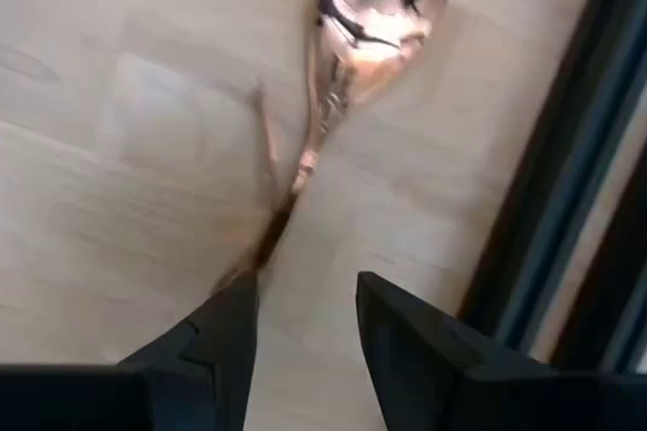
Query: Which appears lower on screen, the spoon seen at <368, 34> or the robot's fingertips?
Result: In the image, the robot's fingertips appear lower than the spoon seen at <368, 34>.
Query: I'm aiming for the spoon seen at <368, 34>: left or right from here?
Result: Right for the spoon seen at <368, 34>.
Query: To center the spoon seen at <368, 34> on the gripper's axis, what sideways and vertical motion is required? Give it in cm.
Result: The gripper should go 2 centimeters to the right and 7 centimeters up.
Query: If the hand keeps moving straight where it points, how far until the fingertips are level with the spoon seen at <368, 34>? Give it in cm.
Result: 4 centimeters.
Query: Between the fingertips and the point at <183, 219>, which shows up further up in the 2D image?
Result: In the 2D image, the point at <183, 219> appears further up.
